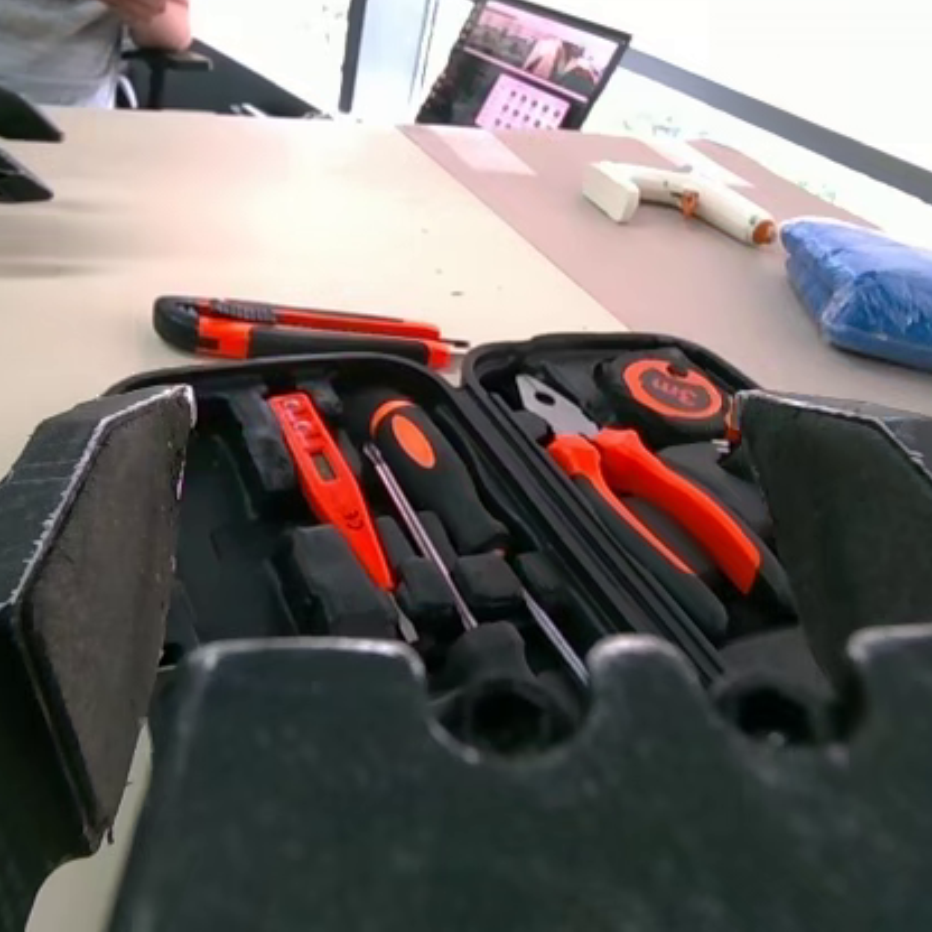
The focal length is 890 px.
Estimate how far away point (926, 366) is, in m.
0.515
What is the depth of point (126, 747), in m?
0.073
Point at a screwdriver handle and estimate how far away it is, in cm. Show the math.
Location: (426, 462)
Endpoints: (405, 490), (455, 451)
Apparent span = √((455 - 405)² + (490 - 451)²) = 63 px
Actual span ≈ 2.3 cm
Distance from the camera = focal length × actual span / apparent span = 890 × 2.3 / 63 = 32.5 cm
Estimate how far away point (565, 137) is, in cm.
86.6
